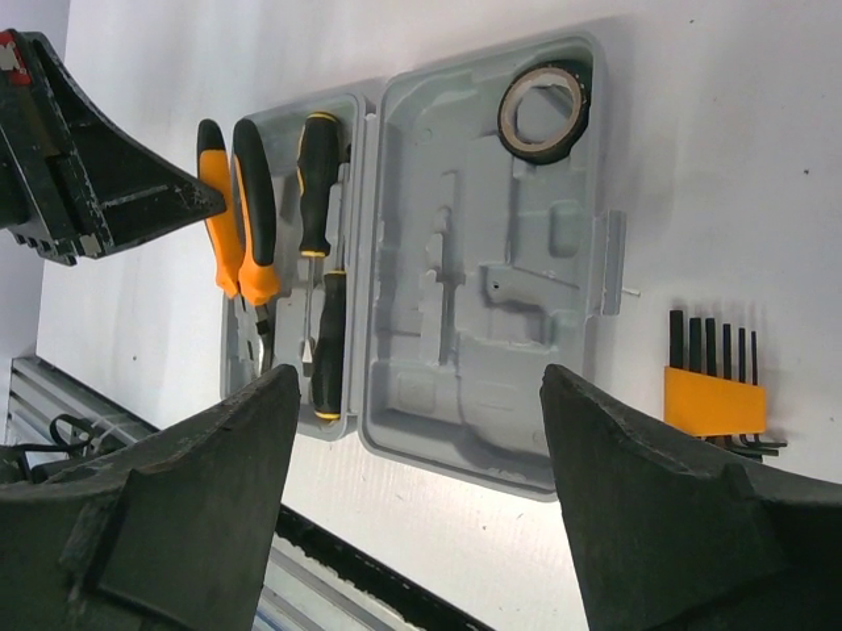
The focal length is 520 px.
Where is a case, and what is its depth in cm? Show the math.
Position in the image: (483, 255)
Opposite edges: (428, 67), (469, 479)
Apparent size = sqrt((469 - 428)^2 + (479 - 67)^2) = 414 px
Real size: about 20.6 cm
Distance = focal length * real size / apparent size = 520 * 20.6 / 414 = 25.9 cm
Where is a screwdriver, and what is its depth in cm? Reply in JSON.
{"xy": [320, 134], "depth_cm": 30.0}
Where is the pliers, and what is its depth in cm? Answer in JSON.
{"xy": [246, 276], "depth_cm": 30.9}
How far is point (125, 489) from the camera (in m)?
0.064
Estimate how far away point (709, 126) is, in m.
0.206
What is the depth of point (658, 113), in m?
0.217
